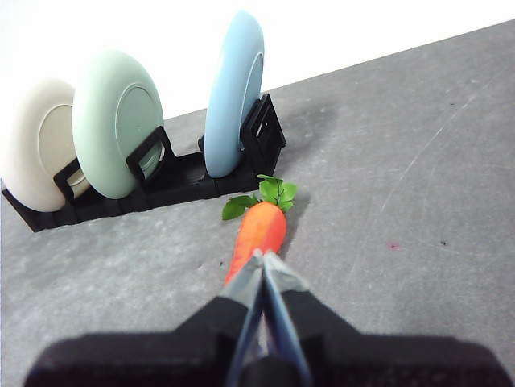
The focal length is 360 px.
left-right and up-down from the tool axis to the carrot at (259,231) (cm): 0.3 left / 7.5 down
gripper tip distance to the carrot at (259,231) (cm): 18.4
